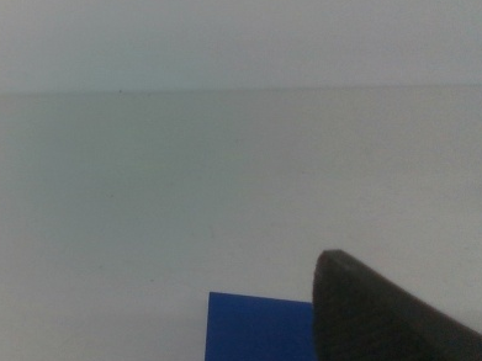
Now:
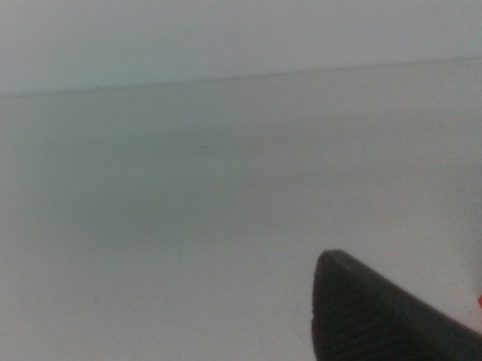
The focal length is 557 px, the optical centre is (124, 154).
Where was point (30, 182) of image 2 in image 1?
[27, 165]
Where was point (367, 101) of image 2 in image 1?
[418, 117]
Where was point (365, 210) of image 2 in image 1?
[430, 206]
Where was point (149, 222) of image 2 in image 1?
[164, 204]
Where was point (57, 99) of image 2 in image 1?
[68, 102]
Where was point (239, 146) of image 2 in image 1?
[272, 145]
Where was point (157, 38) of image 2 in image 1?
[182, 40]
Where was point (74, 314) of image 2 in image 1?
[61, 286]
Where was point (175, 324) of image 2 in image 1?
[192, 304]
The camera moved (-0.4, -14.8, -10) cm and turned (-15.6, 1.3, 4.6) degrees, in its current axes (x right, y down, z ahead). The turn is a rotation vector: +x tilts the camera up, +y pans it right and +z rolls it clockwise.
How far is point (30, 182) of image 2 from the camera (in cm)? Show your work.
Match in image 1: (27, 165)
Lens distortion: small
Corrected for the turn = (27, 165) rotated by (15.6, -1.3, -4.6) degrees = (6, 19)
Parallax in y = 19 - 182 = -163 px
Pixels from centre = 19 - 154 = -135 px
Depth = (focal length * move down - pixels from centre * move ahead) / parallax = (557 * (-14.8) - (-135) * (-10)) / (-163) = (-8243.6 - 1350) / (-163) = -9593.6 / (-163) = 58.9 cm
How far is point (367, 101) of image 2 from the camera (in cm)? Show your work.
Match in image 1: (418, 117)
Lens distortion: small
Corrected for the turn = (418, 117) rotated by (15.6, -1.3, -4.6) degrees = (410, -66)
Parallax in y = -66 - 101 = -167 px
Pixels from centre = -66 - 154 = -220 px
Depth = (focal length * move down - pixels from centre * move ahead) / parallax = (557 * (-14.8) - (-220) * (-10)) / (-167) = (-8243.6 - 2200) / (-167) = -10443.6 / (-167) = 62.5 cm
